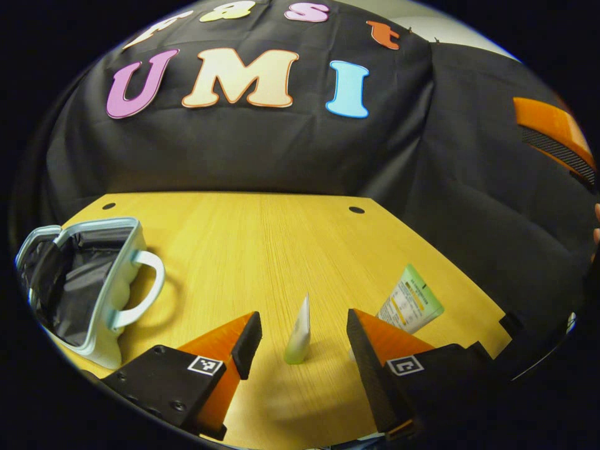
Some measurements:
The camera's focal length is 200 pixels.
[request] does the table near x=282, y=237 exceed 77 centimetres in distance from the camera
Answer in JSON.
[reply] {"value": false}
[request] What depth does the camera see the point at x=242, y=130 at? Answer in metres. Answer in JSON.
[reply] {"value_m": 0.550}
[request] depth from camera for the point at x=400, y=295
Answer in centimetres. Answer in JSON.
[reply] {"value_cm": 13.1}
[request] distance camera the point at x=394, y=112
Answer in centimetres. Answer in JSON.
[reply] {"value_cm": 59.3}
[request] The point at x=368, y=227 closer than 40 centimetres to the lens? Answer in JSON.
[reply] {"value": false}
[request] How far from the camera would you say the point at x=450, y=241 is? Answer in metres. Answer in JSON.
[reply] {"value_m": 0.692}
